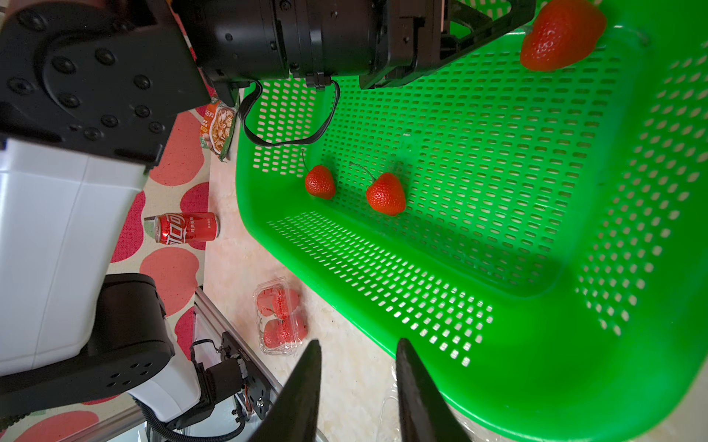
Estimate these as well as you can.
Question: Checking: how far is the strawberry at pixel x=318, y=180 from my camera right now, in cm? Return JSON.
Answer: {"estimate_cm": 31.6}

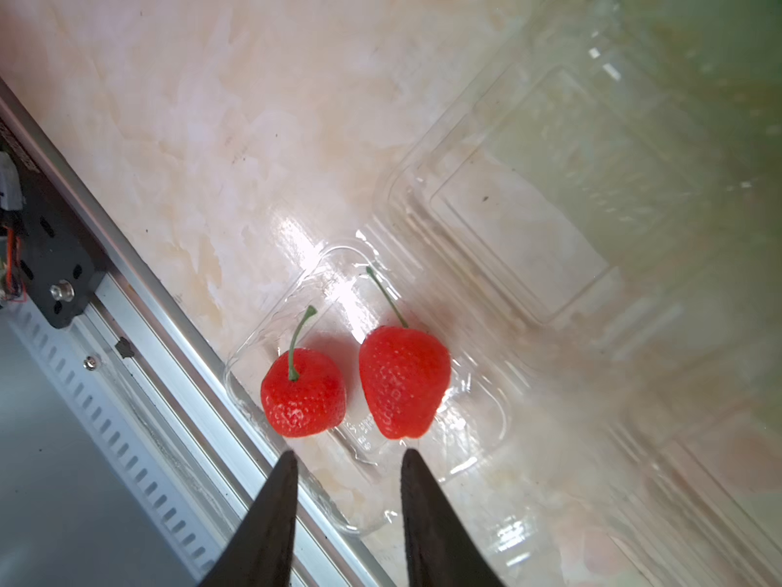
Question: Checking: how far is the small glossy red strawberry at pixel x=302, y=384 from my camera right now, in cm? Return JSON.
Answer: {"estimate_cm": 14.7}

